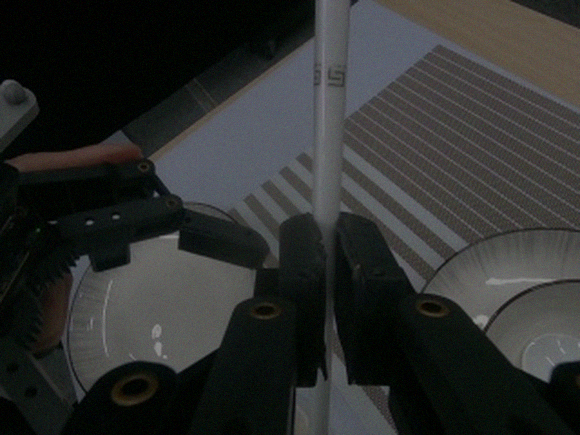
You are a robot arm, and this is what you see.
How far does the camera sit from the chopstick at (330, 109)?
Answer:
9.0 cm
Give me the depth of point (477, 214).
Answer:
32.2 cm
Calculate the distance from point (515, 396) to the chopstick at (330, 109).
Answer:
6.5 cm
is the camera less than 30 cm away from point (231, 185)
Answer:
no
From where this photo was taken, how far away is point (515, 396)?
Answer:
5.1 cm
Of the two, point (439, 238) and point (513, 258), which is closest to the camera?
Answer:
point (513, 258)
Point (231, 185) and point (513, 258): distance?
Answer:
26.6 cm
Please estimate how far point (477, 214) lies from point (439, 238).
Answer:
3.7 cm
